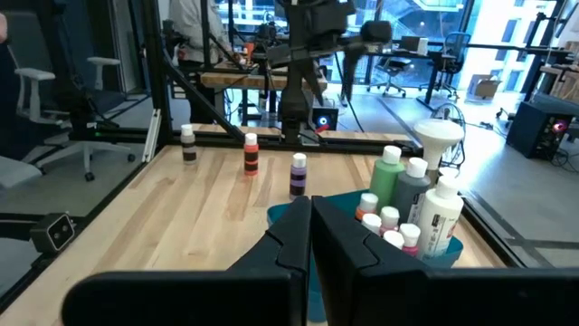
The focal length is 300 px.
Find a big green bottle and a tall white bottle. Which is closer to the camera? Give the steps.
Big green bottle: pixel (389, 167), depth ~ 48.0 cm
Tall white bottle: pixel (443, 204), depth ~ 39.1 cm
Comparison: 39.1 < 48.0
Closer: tall white bottle
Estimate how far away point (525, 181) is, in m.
2.368
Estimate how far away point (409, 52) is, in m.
3.759
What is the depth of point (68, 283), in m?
0.409
